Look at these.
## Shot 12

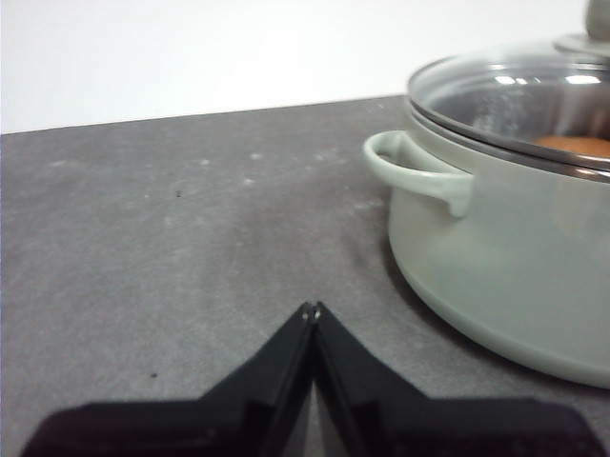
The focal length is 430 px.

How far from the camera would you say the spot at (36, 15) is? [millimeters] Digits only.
608

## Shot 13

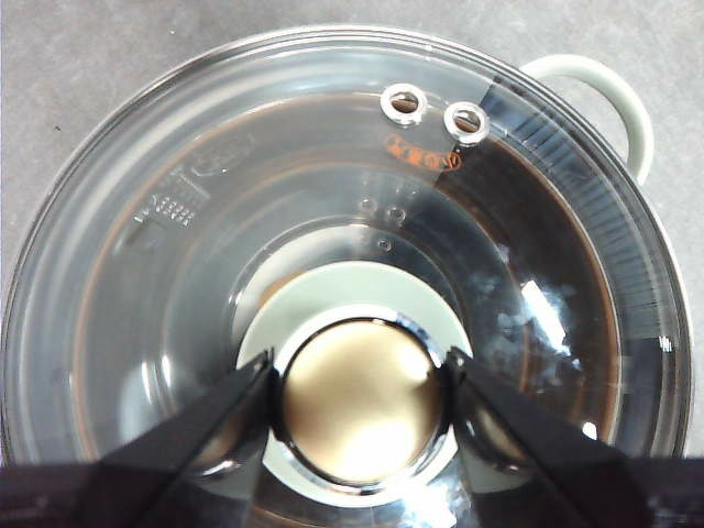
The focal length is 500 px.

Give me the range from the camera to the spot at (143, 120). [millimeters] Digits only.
178

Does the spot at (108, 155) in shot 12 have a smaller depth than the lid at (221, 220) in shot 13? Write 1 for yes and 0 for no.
0

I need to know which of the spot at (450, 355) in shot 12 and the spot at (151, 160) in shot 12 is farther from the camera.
spot at (151, 160) in shot 12

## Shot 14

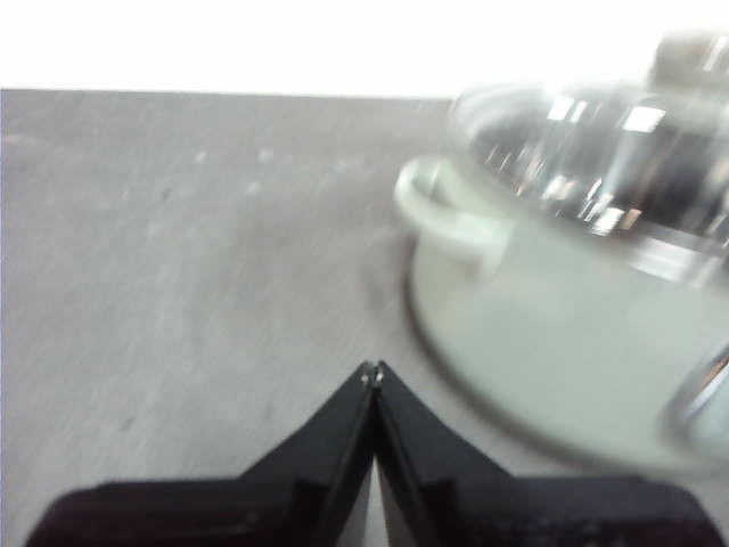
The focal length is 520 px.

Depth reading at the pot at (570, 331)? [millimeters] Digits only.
234

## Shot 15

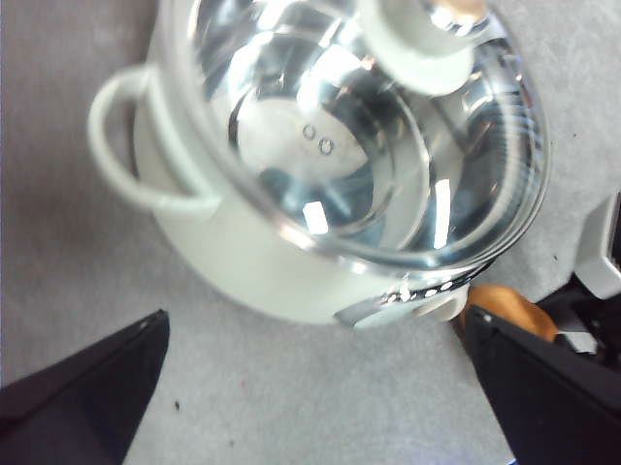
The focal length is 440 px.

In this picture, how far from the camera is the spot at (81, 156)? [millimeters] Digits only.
306

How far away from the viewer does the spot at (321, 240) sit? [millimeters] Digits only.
196

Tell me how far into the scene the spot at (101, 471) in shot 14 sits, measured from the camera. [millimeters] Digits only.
256

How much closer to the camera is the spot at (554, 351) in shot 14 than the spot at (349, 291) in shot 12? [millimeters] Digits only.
84

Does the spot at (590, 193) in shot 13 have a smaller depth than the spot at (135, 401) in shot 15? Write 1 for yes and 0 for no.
0

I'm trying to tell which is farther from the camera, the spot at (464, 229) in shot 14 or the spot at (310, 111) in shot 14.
spot at (310, 111) in shot 14

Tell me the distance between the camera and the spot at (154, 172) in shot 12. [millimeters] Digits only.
522

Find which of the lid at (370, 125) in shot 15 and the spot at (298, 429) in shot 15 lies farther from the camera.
lid at (370, 125) in shot 15

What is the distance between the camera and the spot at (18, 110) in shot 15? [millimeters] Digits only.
300

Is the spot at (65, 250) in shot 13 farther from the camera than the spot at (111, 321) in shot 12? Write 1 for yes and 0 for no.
0

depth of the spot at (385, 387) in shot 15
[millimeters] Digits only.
335

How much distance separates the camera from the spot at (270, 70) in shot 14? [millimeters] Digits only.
707

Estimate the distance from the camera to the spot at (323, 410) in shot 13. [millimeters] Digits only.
96

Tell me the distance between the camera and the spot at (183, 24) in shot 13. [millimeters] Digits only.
321

